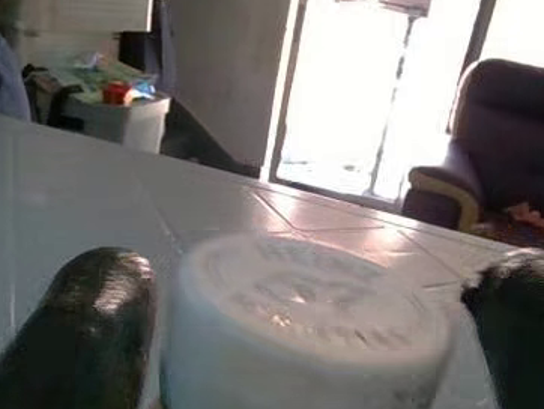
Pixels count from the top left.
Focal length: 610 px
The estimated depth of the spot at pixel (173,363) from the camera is 7.5 cm.
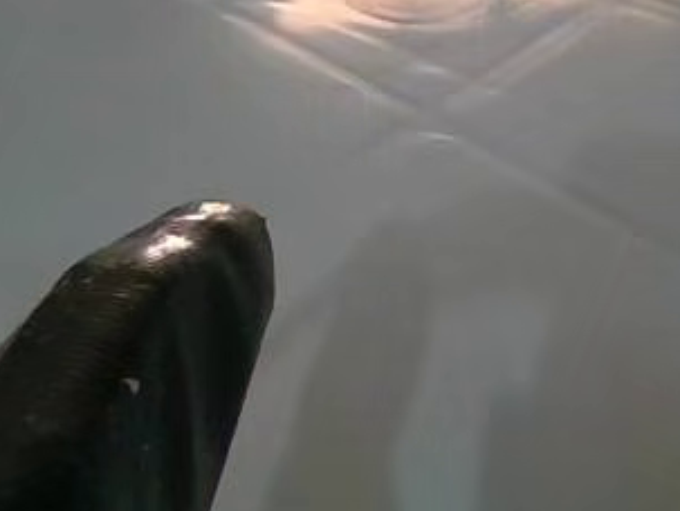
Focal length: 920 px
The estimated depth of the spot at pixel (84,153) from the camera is 23.3 cm.
